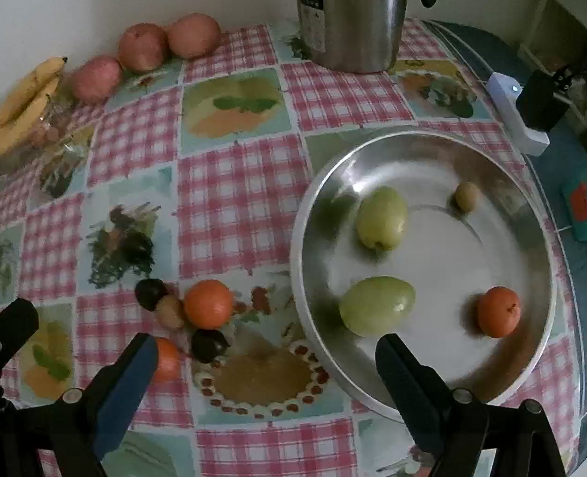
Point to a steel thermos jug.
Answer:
[353,2]

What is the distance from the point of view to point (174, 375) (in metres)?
0.182

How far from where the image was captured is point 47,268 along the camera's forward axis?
0.233 m

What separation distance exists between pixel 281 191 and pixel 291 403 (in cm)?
17.1

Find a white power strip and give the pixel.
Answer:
[516, 112]

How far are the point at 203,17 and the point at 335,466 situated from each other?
0.505m

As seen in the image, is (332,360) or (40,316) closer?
(332,360)

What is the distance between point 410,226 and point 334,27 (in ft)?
0.724

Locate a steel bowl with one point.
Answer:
(542, 245)

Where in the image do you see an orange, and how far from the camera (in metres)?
(498, 311), 0.168 metres

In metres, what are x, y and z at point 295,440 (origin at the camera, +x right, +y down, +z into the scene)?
(0.005, 0.148, 0.173)

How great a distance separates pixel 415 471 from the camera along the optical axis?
15.1 centimetres

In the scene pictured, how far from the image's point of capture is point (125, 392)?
0.070 m

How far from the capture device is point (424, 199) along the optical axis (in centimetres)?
23.2

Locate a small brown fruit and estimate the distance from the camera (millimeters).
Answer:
(466, 196), 214 millimeters

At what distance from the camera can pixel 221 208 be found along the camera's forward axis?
0.240 m

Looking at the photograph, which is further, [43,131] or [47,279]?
[43,131]

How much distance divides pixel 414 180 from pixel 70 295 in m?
0.349

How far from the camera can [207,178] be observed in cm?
25.2

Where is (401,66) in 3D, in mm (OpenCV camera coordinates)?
(142, -219, 299)

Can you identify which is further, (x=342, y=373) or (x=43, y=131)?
(x=43, y=131)

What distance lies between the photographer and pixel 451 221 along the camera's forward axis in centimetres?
22.5

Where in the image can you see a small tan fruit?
(171, 310)
